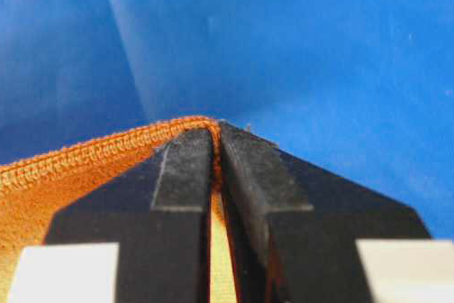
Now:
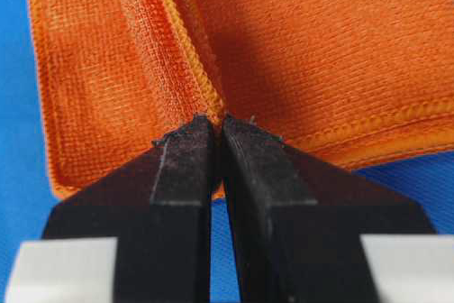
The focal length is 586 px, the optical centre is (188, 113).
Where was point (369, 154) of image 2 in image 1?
out of view
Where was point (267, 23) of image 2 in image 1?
out of view
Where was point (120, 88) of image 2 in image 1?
out of view
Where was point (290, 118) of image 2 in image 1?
out of view
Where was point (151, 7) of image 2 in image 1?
out of view
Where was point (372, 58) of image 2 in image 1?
out of view
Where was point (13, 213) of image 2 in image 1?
out of view
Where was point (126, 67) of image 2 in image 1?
out of view
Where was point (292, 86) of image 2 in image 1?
out of view
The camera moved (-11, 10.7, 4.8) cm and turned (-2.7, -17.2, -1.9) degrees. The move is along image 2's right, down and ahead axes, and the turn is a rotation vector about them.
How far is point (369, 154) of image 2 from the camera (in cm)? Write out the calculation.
Same point in image 1: out of view, so can't triangulate
Depth by eye ≈ 17.8 cm
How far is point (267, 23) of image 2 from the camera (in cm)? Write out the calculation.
Same point in image 1: out of view, so can't triangulate
Depth by eye ≈ 18.8 cm
